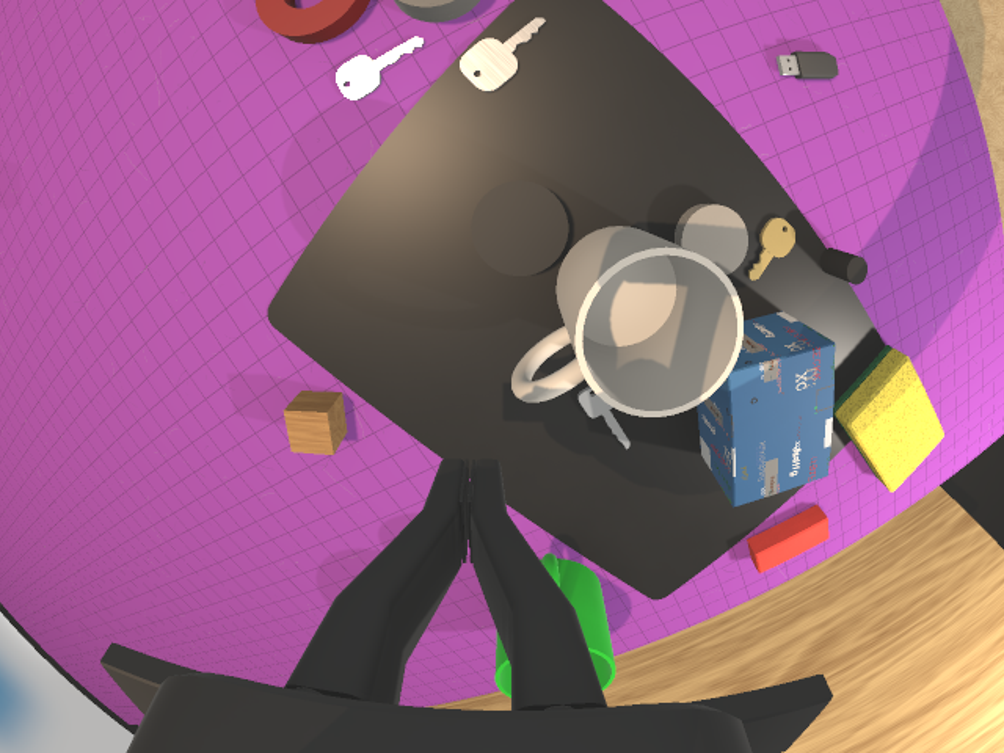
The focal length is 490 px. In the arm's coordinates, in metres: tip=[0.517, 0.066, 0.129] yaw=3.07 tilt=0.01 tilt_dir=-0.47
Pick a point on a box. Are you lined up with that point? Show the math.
Box: at (771, 411)
Where the gripper would land: (493, 324)
Error right in the picture ≈ 0.149 m
Error up in the picture ≈ -0.026 m
Picture right, in the arm's axes = (cos(yaw), sin(yaw)) = (cos(3.07), sin(3.07)) = (-0.997, 0.072)
Picture up, in the arm's axes = (-sin(yaw), cos(yaw)) = (-0.072, -0.997)
Move = error right × picture right + error up × picture up = 0.149 × (-0.997, 0.072) + (-0.026) × (-0.072, -0.997) = (-0.147, 0.037) m
Goal = tip + move = (0.517, 0.066) + (-0.147, 0.037) = (0.370, 0.103) m
Length of the move = √((-0.147)² + 0.037²) = 0.152 m
Lined up (within 0.02 m)? 0.152 ≥ 0.02, so no
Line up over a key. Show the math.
Key: at (600, 408)
Where the gripper would land: (493, 324)
Error right in the picture ≈ 0.066 m
Error up in the picture ≈ -0.052 m
Picture right, in the arm's axes = (cos(yaw), sin(yaw)) = (cos(3.07), sin(3.07)) = (-0.997, 0.072)
Picture up, in the arm's axes = (-sin(yaw), cos(yaw)) = (-0.072, -0.997)
Move = error right × picture right + error up × picture up = 0.066 × (-0.997, 0.072) + (-0.052) × (-0.072, -0.997) = (-0.062, 0.057) m
Goal = tip + move = (0.517, 0.066) + (-0.062, 0.057) = (0.455, 0.123) m
Length of the move = √((-0.062)² + 0.057²) = 0.084 m
Already lined up (within 0.02 m)? 0.084 ≥ 0.02, so no
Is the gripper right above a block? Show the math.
Block: at (316, 422)
Where the gripper would land: (493, 324)
Error right in the picture ≈ -0.106 m
Error up in the picture ≈ -0.052 m
Picture right, in the arm's axes = (cos(yaw), sin(yaw)) = (cos(3.07), sin(3.07)) = (-0.997, 0.072)
Picture up, in the arm's axes = (-sin(yaw), cos(yaw)) = (-0.072, -0.997)
Move = error right × picture right + error up × picture up = -0.106 × (-0.997, 0.072) + (-0.052) × (-0.072, -0.997) = (0.109, 0.044) m
Goal = tip + move = (0.517, 0.066) + (0.109, 0.044) = (0.626, 0.110) m
Length of the move = √(0.109² + 0.044²) = 0.118 m
Lined up (within 0.02 m)? 0.118 ≥ 0.02, so no
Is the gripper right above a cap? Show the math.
Cap: at (714, 236)
Where the gripper would land: (493, 324)
Error right in the picture ≈ 0.122 m
Error up in the picture ≈ 0.058 m
Picture right, in the arm's axes = (cos(yaw), sin(yaw)) = (cos(3.07), sin(3.07)) = (-0.997, 0.072)
Picture up, in the arm's axes = (-sin(yaw), cos(yaw)) = (-0.072, -0.997)
Move = error right × picture right + error up × picture up = 0.122 × (-0.997, 0.072) + 0.058 × (-0.072, -0.997) = (-0.126, -0.049) m
Goal = tip + move = (0.517, 0.066) + (-0.126, -0.049) = (0.391, 0.017) m
Length of the move = √((-0.126)² + (-0.049)²) = 0.135 m
Lined up (within 0.02 m)? 0.135 ≥ 0.02, so no
